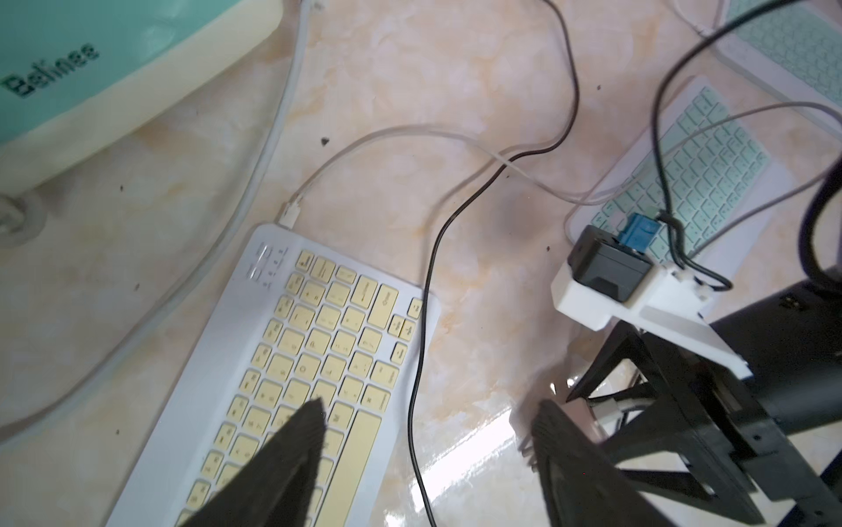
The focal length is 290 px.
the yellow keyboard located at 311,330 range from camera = 0.210 meters
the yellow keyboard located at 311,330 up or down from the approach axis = Down
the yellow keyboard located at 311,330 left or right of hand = Left
